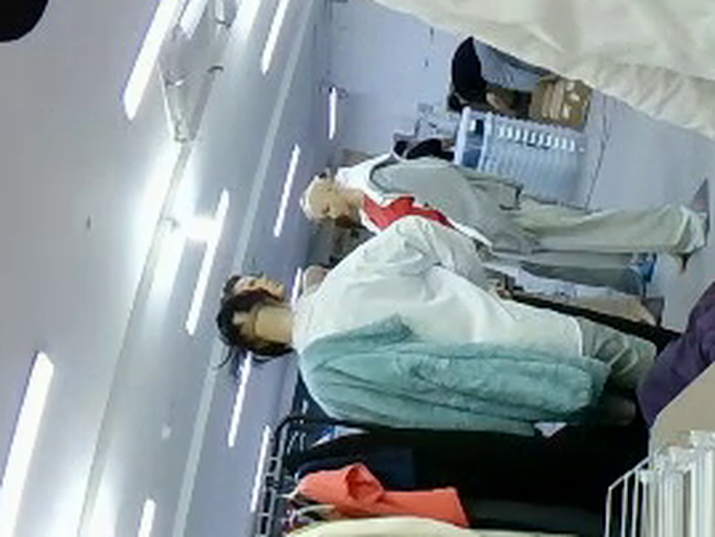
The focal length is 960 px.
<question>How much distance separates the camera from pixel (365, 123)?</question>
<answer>about 6.09m</answer>
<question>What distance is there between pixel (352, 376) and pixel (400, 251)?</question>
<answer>about 0.33m</answer>
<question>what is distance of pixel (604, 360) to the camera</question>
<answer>about 2.25m</answer>
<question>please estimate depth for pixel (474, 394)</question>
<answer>about 2.17m</answer>
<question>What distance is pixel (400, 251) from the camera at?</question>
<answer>about 2.29m</answer>
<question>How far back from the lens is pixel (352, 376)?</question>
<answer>about 2.18m</answer>
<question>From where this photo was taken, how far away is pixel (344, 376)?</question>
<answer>about 2.18m</answer>
